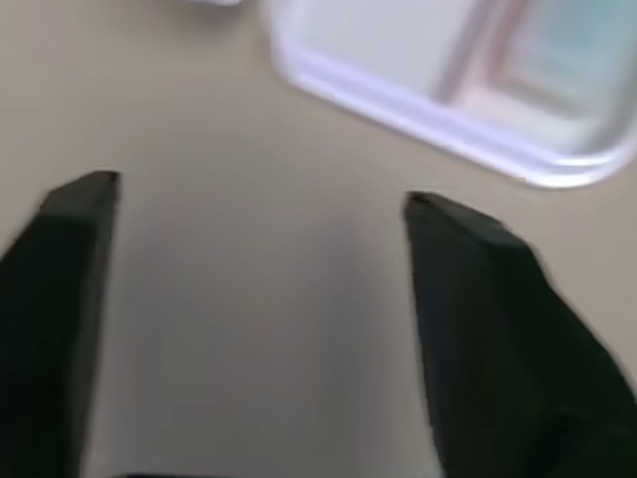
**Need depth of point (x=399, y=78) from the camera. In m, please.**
Close to 0.179 m.

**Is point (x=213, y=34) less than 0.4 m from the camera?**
yep

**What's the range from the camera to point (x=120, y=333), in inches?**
It's roughly 7.0 in from the lens.

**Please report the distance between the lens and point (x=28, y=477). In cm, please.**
It's about 7.9 cm away.

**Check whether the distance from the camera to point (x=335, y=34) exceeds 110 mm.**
yep

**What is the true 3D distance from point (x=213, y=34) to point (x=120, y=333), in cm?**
Around 7.5 cm, point to point.

